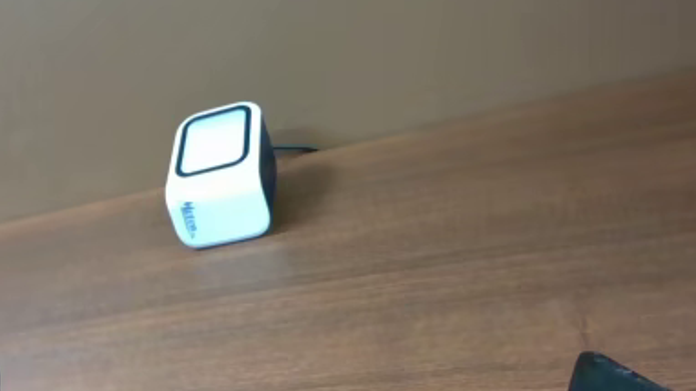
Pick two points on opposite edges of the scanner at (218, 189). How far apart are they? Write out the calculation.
True size ≈ 14.0 cm
Edge pixels: (189, 245), (260, 110)
Size in the image = √((260 - 189)² + (245 - 110)²) = 153 px
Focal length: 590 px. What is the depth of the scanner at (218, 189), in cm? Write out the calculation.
Distance from the camera = focal length × true size / size in the image = 590 × 14.0 / 153 = 54.0 cm
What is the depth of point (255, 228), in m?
0.51
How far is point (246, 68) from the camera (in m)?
0.61
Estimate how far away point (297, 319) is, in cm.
40.5
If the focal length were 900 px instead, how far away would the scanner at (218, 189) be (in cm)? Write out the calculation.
Distance from the camera = focal length × true size / size in the image = 900 × 14.0 / 153 = 82.4 cm
